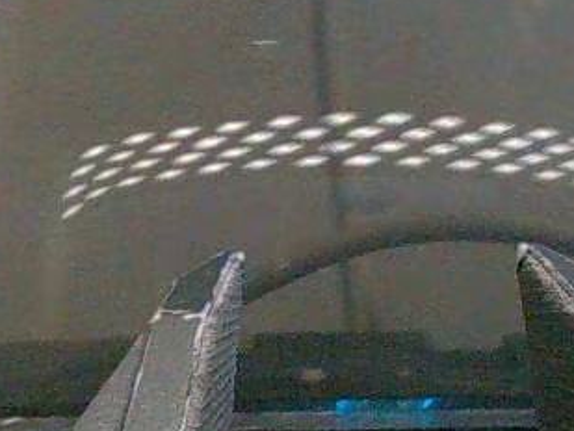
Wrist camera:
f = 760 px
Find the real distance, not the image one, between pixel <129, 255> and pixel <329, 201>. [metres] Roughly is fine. Roughly 0.09 m in a straight line.
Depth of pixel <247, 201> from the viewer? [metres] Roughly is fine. 0.34 m, roughly.
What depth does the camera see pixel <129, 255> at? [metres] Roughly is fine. Roughly 0.35 m from the viewpoint.
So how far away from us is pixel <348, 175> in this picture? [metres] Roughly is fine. Around 0.34 m.
